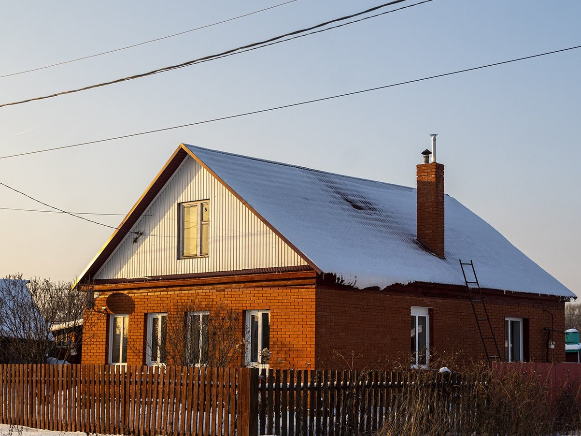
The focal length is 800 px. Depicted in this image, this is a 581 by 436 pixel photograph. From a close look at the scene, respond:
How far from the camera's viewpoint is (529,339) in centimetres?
2357

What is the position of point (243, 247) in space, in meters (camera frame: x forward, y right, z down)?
(19.05, -1.13, 0.71)

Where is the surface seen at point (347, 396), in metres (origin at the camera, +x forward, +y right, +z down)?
(12.59, 0.91, 2.82)

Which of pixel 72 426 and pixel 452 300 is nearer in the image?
pixel 72 426

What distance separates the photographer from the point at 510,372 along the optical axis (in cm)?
1425

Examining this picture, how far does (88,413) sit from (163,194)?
821 cm

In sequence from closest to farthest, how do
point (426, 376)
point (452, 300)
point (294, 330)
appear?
point (426, 376) → point (294, 330) → point (452, 300)

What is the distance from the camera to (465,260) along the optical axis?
2274 cm

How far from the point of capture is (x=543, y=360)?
2405 centimetres

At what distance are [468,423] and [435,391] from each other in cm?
76

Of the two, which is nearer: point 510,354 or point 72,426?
point 72,426

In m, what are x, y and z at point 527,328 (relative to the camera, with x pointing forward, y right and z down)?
(23.69, 7.06, 3.30)

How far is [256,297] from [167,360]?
2.67m

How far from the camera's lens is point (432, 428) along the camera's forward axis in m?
11.6

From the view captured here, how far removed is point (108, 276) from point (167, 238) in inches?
104

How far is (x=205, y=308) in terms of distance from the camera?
19.8 meters

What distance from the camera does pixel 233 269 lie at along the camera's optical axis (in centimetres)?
1924

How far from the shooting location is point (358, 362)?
1812 cm

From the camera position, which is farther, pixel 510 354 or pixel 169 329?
pixel 510 354

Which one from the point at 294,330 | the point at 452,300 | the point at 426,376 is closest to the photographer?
the point at 426,376

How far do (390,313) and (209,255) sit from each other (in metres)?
4.70

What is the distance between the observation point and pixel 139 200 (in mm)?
21080

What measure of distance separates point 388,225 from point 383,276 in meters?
4.08
